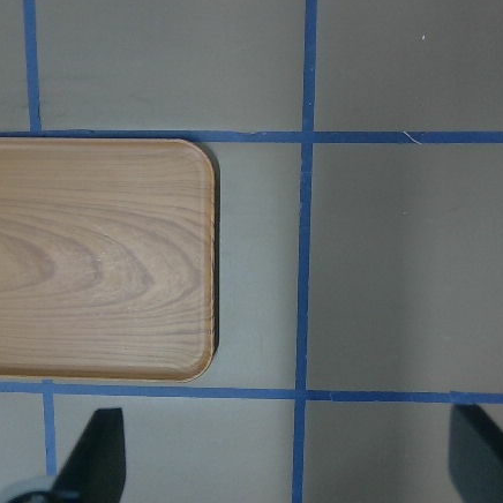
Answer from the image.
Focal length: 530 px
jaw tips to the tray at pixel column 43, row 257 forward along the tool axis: 33 cm.
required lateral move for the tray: Left.
